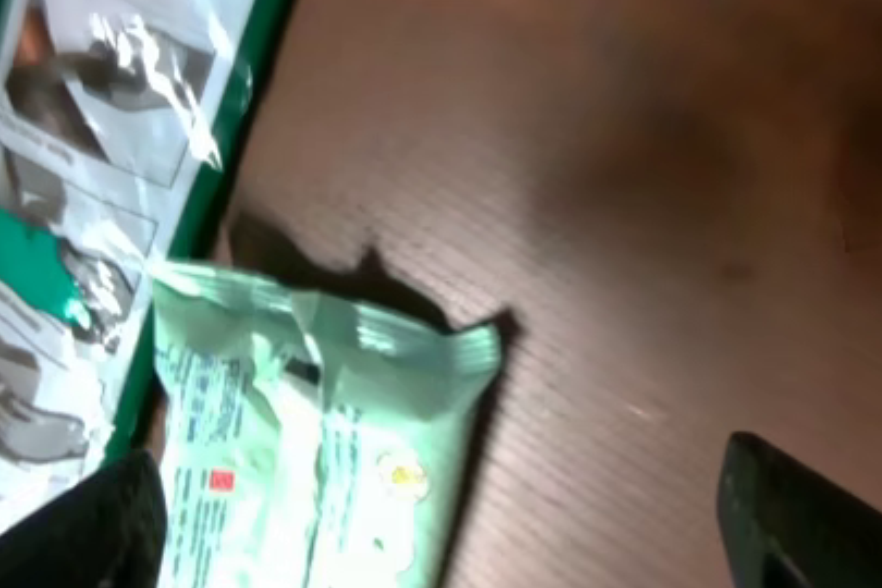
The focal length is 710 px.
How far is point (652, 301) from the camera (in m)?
0.15
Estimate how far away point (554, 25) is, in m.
0.14
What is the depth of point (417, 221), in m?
0.16
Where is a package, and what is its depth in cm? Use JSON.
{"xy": [323, 390], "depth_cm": 15.3}
